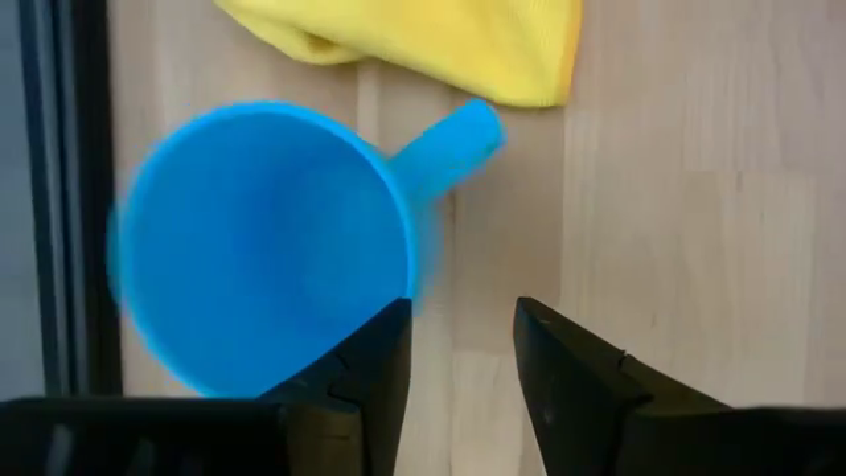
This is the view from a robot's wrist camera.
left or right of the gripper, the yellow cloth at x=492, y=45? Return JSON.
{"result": "right"}
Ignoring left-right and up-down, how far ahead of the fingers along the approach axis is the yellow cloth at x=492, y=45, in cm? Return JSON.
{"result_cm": 8.2}
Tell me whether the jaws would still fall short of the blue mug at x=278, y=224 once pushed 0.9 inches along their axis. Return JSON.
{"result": true}
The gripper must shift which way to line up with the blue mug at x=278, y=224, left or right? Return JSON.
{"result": "left"}
